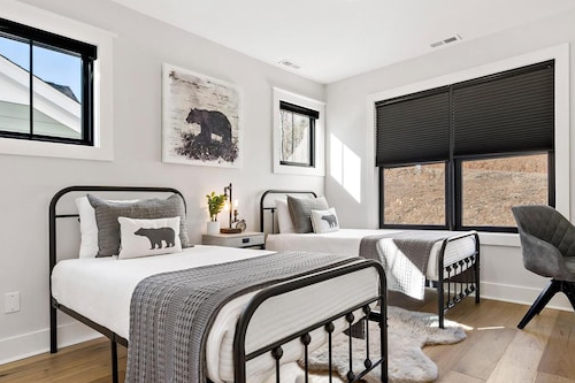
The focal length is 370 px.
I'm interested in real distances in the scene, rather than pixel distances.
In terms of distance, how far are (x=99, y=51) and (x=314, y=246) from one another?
237 cm

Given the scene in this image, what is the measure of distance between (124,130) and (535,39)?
3.70 metres

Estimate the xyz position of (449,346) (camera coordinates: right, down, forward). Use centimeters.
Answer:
(108, 103, 237)

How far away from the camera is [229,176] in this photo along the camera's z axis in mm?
3906

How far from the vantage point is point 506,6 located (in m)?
3.10

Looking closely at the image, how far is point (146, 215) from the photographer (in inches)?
107

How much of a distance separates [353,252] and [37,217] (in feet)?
7.78

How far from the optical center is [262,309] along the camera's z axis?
132cm

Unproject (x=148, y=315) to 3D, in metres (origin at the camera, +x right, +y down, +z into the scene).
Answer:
(-0.54, 0.49, 1.47)

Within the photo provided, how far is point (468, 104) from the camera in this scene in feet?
12.4

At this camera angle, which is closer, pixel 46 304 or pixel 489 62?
pixel 46 304

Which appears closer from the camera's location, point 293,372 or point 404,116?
point 293,372

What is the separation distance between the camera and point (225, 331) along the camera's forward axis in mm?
1209

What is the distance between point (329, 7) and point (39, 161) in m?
2.49

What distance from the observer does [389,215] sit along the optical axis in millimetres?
4536

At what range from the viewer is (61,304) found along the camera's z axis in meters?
2.39

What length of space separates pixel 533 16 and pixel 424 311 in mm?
2793

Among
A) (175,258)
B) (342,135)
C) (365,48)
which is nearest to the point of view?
(175,258)

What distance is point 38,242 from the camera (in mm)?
2649

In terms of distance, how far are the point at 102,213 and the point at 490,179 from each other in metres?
3.52

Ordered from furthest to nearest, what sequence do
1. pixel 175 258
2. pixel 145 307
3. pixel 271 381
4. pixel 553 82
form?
1. pixel 553 82
2. pixel 175 258
3. pixel 271 381
4. pixel 145 307

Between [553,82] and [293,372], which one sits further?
[553,82]

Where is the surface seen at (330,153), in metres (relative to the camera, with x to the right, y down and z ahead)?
(0.59, -0.51, 5.03)
